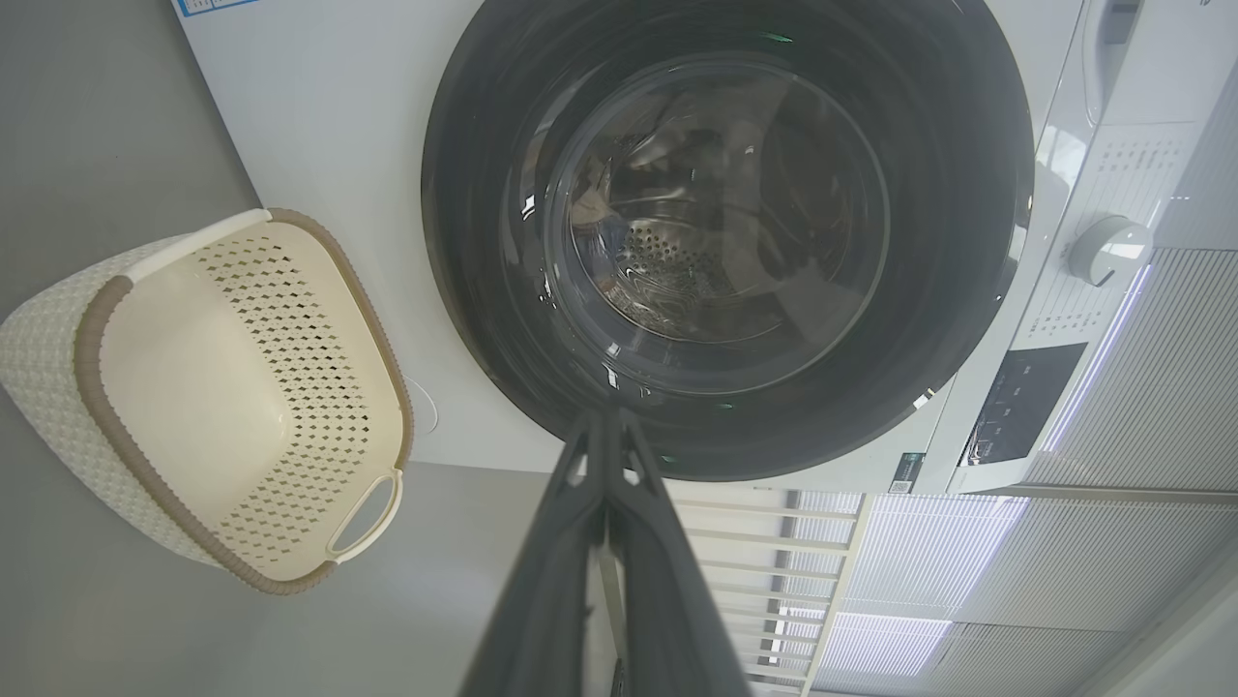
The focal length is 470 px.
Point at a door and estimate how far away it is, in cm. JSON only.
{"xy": [484, 242], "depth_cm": 41.8}
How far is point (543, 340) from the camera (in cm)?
48.4
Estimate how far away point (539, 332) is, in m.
0.480
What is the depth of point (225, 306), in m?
0.438
